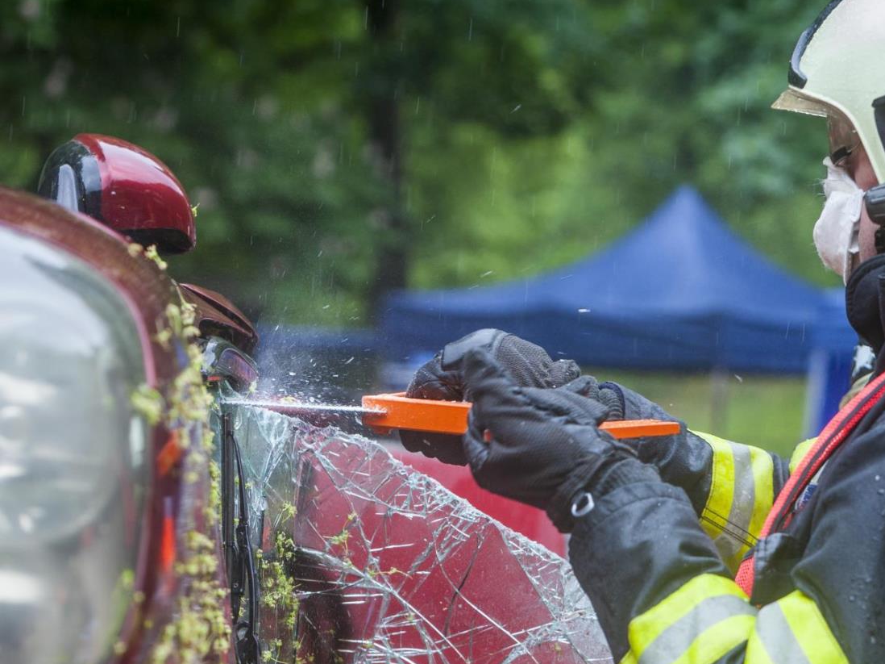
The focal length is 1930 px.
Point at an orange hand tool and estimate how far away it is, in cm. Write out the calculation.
Pixel: (434, 415)
Edge pixels: (229, 403), (677, 431)
Span in the image = √((677 - 229)² + (431 - 403)²) = 449 px
Real span ≈ 36.9 cm
Distance from the camera = focal length · real span / span in the image = 1930 · 36.9 / 449 = 158.6 cm
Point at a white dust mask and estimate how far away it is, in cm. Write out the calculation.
Pixel: (838, 220)
Edge pixels: (841, 169), (842, 279)
Span in the image = √((842 - 841)² + (279 - 169)²) = 110 px
Real span ≈ 10.0 cm
Distance from the camera = focal length · real span / span in the image = 1930 · 10.0 / 110 = 175.5 cm
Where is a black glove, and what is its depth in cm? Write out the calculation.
Pixel: (541, 444)
Edge pixels: (461, 367), (610, 489)
Span in the image = √((610 - 461)² + (489 - 367)²) = 193 px
Real span ≈ 15.4 cm
Distance from the camera = focal length · real span / span in the image = 1930 · 15.4 / 193 = 154.0 cm
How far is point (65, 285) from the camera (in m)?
1.231
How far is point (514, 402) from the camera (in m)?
1.555
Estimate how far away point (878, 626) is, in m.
1.426
